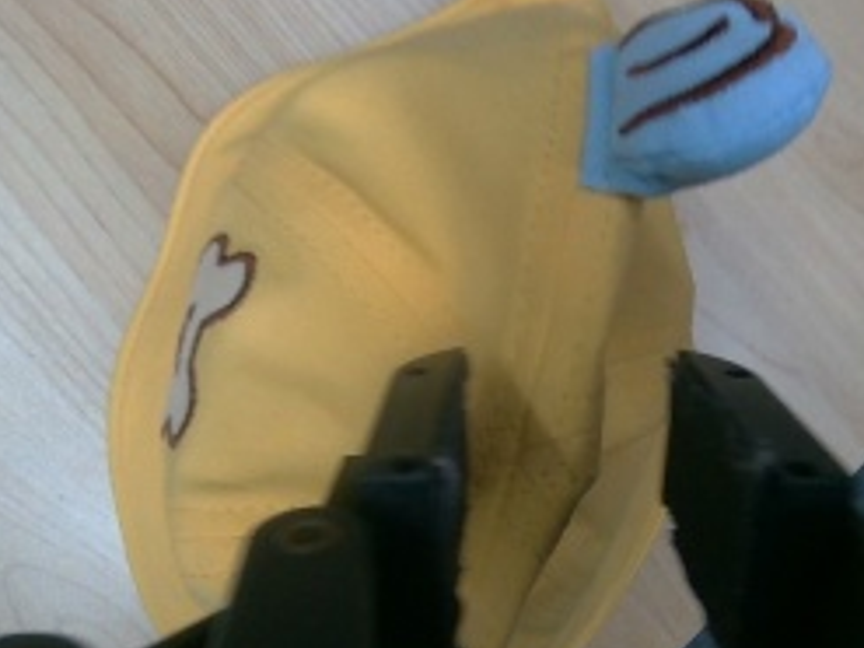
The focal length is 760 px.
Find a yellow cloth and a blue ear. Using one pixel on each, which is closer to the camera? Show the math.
Yellow cloth: at (393, 232), depth ≈ 13.5 cm
Blue ear: at (708, 89), depth ≈ 11.2 cm
Compare the depths: 11.2 < 13.5
Answer: blue ear
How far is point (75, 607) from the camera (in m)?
0.223
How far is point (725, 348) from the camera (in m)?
0.262
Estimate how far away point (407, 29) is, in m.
0.236
